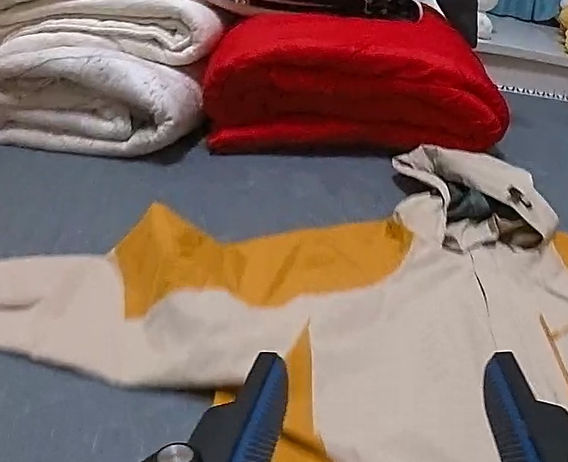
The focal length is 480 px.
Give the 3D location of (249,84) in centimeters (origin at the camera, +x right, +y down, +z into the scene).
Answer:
(-6.8, -25.5, 81.8)

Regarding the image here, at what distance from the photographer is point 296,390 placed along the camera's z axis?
44.1cm

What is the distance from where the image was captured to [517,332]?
0.493 metres

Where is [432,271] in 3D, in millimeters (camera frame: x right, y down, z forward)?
(187, 52, 582)

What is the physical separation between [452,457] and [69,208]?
0.692 meters

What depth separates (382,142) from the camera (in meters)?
0.874

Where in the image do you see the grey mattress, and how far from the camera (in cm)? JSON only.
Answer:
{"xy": [2, 446], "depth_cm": 40.0}

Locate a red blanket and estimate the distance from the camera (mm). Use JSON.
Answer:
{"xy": [351, 82], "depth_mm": 791}

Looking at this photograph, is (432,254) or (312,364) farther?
(432,254)

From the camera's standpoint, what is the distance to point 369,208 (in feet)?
2.472

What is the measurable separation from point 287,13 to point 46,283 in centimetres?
63.0

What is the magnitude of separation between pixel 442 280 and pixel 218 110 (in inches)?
20.60

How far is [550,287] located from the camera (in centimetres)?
56.0

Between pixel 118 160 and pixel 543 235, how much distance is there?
0.770 meters

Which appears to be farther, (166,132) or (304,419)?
(166,132)

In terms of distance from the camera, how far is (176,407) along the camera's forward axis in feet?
1.490

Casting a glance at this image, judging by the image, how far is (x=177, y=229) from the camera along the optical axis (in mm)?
564

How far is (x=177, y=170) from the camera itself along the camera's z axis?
2.850 ft
